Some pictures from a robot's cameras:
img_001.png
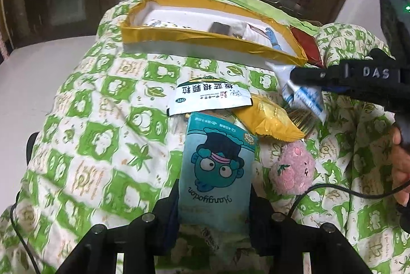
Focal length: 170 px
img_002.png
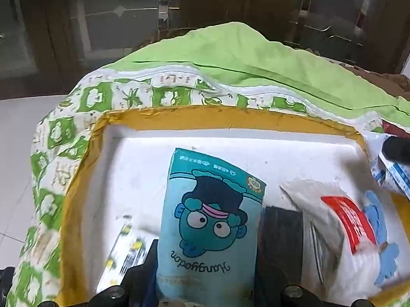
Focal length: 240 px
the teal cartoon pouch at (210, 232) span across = 4.2 cm
